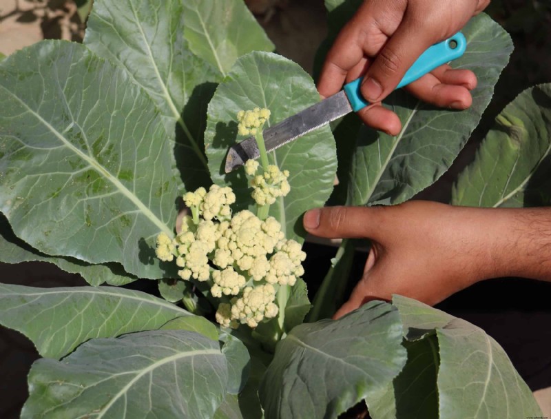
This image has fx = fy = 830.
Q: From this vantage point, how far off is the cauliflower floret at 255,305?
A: 545 mm
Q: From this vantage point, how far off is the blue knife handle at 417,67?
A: 612 mm
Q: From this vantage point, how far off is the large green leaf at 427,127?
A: 638 mm
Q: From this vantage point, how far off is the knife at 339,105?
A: 619 mm
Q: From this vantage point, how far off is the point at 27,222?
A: 557 mm
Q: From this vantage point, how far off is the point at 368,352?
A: 505 mm
